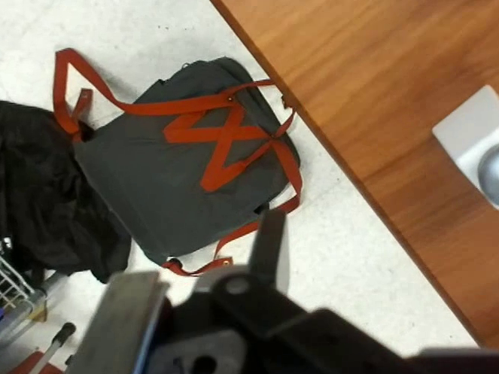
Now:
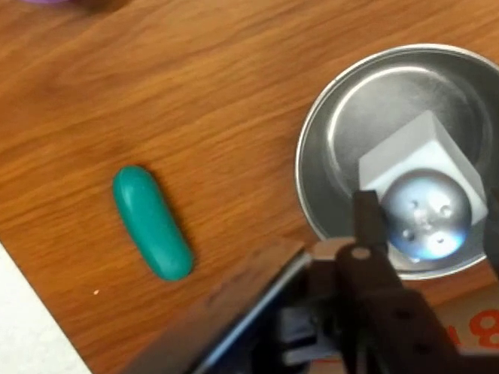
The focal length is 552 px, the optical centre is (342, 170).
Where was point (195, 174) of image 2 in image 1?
out of view
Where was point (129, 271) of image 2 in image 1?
out of view
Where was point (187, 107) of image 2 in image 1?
out of view
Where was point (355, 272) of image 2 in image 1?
on the gripper
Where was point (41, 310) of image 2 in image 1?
hidden
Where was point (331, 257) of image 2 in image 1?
on the gripper
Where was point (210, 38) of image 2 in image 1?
out of view
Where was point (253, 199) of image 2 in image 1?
out of view
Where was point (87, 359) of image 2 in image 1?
out of view
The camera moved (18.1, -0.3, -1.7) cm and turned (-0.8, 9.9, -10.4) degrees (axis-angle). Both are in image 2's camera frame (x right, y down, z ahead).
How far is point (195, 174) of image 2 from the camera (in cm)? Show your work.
Same point in image 1: out of view, so can't triangulate
Estimated depth ≈ 31.9 cm
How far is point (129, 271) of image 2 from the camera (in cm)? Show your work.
Same point in image 1: out of view, so can't triangulate
Estimated depth ≈ 33.6 cm
